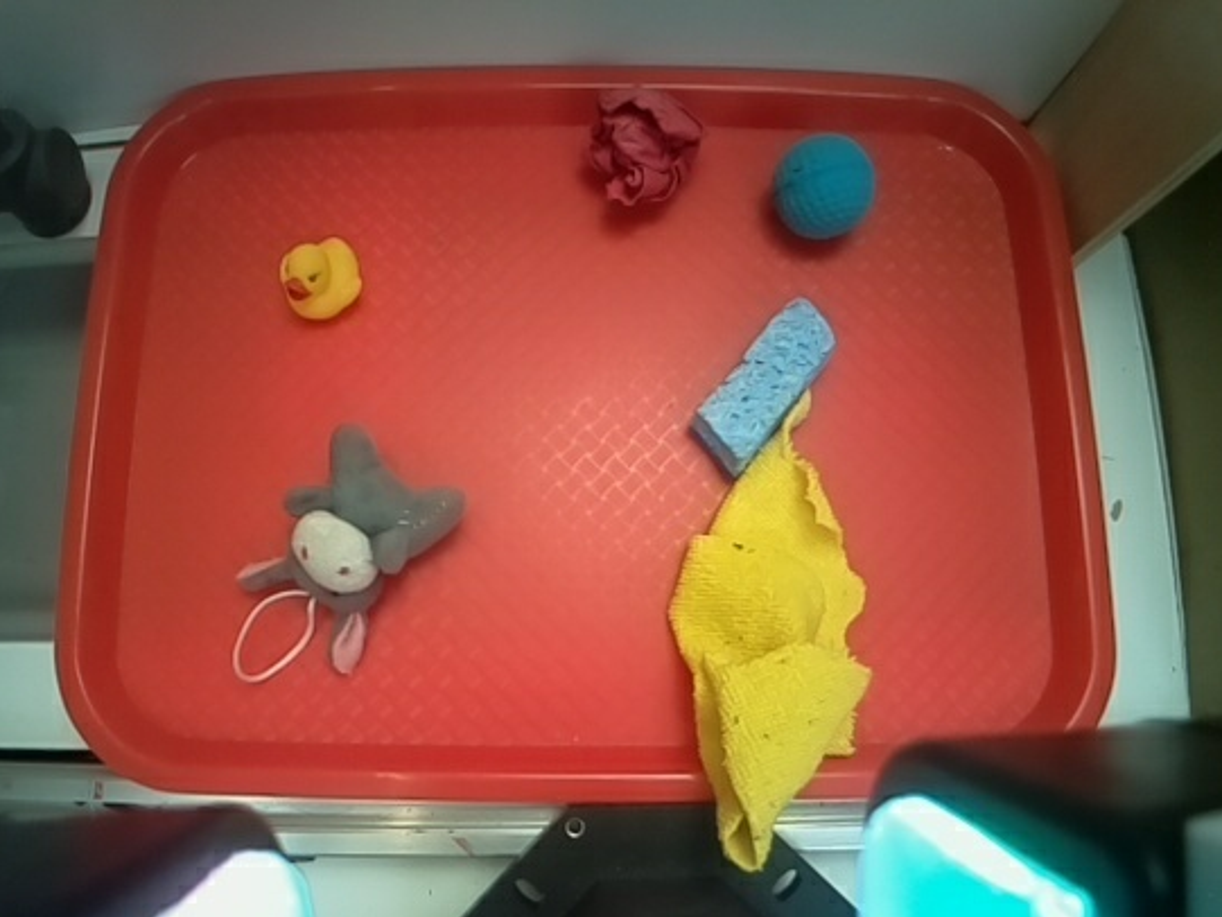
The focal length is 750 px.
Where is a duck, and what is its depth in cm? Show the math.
Position in the image: (317, 272)
Endpoints: (313, 244), (330, 316)
Apparent size = √((330 − 313)² + (316 − 244)²) = 74 px
Actual size ≈ 2.8 cm
Depth = focal length × actual size ÷ apparent size = 750 × 2.8 ÷ 74 = 28.4 cm
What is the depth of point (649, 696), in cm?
29.0
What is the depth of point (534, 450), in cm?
30.1
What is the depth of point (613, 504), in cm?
29.9
